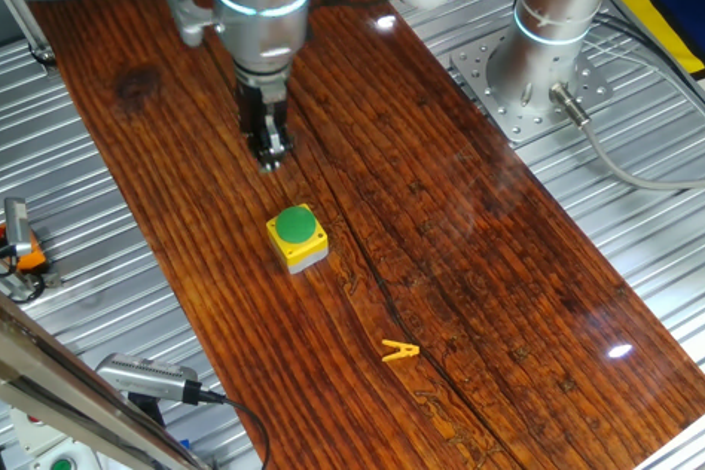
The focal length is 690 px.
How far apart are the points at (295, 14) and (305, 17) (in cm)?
2.9
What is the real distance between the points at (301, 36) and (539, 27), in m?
0.474
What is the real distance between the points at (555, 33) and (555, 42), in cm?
2.0
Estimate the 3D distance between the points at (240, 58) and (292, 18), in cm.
7.7
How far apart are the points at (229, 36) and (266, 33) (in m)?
0.044
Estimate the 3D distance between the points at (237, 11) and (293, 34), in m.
0.064
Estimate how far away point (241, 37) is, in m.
0.706
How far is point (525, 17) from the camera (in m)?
1.071
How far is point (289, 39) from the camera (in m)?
0.720
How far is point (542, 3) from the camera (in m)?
1.023
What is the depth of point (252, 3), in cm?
66.4
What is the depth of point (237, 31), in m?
0.701
